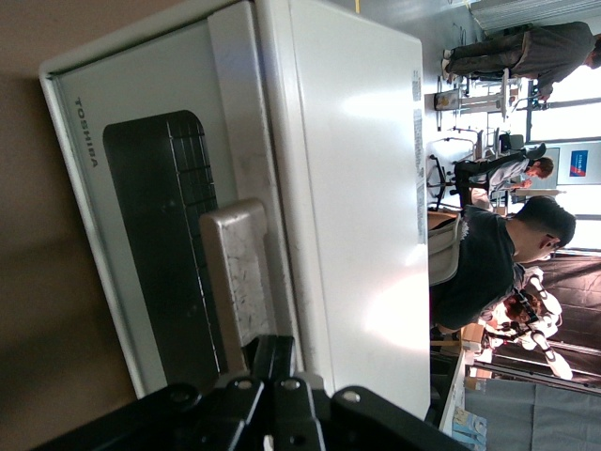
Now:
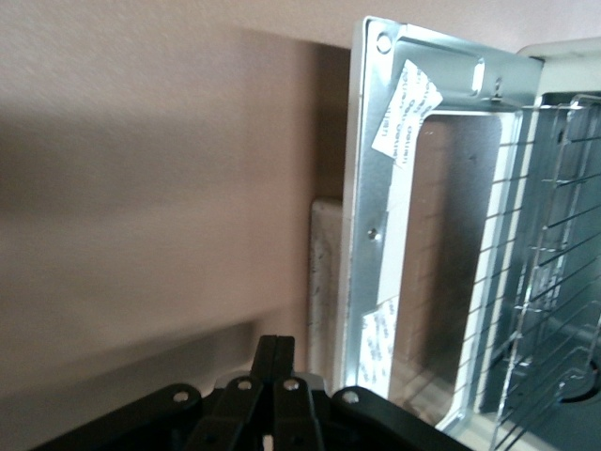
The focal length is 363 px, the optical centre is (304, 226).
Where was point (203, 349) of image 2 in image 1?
out of view
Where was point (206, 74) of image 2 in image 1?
out of view
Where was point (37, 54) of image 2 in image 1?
out of view
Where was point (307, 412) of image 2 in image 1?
on the gripper
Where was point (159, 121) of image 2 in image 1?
out of view
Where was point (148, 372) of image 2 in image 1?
out of view
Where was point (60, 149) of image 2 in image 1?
out of view
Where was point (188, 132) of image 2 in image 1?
out of view
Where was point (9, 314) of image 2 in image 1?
out of view
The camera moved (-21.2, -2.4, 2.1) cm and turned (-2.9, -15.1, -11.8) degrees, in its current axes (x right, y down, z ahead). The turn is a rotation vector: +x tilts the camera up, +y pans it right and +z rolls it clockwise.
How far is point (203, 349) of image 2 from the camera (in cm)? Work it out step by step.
In image 1: out of view, so can't triangulate
Depth by eye ≈ 16.1 cm
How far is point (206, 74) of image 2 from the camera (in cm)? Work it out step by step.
In image 1: out of view, so can't triangulate
Depth by eye ≈ 13.3 cm
